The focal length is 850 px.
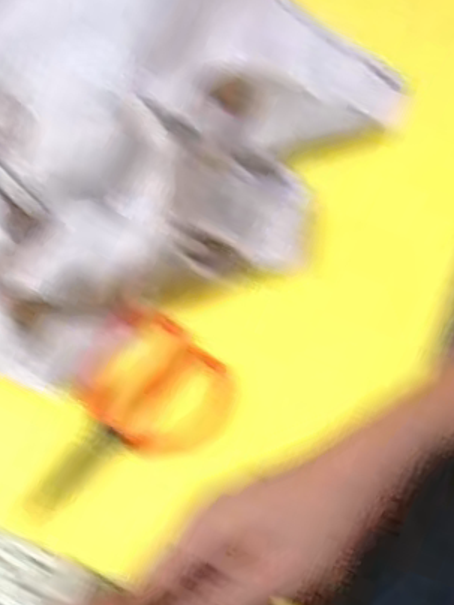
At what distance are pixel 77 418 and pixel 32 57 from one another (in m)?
0.291

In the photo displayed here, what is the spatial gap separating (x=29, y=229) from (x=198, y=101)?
0.578ft

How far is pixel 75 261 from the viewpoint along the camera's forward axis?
0.655 meters

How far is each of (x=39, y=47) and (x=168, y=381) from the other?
0.288 metres

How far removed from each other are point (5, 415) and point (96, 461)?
0.273ft

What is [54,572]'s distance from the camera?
2.136ft

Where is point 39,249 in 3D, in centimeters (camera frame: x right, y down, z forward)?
(-14.1, -4.0, 63.8)

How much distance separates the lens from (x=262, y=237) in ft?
2.338

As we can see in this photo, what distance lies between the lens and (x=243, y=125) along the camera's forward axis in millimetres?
724

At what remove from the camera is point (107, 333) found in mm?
664

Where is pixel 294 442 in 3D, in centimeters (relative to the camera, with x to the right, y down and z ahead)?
(6.8, 14.2, 86.9)

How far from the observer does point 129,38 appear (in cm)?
72.6

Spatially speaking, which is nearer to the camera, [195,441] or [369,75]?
[195,441]

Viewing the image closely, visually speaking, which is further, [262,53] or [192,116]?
[262,53]

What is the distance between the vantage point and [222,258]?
2.270 feet

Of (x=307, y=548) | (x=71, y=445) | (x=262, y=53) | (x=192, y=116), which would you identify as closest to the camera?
(x=307, y=548)

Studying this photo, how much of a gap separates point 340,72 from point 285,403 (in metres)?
0.310

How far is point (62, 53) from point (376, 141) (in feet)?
0.898

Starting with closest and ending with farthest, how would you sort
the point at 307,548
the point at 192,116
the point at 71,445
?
1. the point at 307,548
2. the point at 71,445
3. the point at 192,116

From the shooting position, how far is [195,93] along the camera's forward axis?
70.9 centimetres

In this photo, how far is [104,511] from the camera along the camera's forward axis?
2.057ft

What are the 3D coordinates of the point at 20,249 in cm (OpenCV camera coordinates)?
(-15.3, -3.9, 62.8)

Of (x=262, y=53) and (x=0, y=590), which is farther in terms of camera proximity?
(x=262, y=53)
